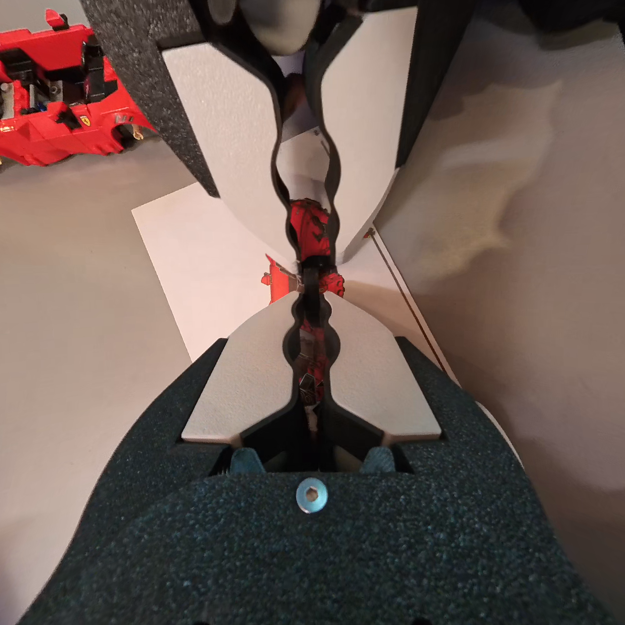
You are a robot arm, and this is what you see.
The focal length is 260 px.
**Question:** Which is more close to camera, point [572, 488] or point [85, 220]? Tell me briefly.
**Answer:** Looks like point [572, 488].

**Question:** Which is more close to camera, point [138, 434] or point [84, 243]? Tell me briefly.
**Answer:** Looks like point [138, 434].

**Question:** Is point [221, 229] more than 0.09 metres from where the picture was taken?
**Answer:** Yep

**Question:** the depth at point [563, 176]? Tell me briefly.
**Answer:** Close to 0.150 metres.

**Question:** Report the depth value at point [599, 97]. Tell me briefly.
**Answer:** Looks like 0.156 metres.

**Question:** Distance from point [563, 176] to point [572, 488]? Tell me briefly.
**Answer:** Straight line: 0.167 metres.

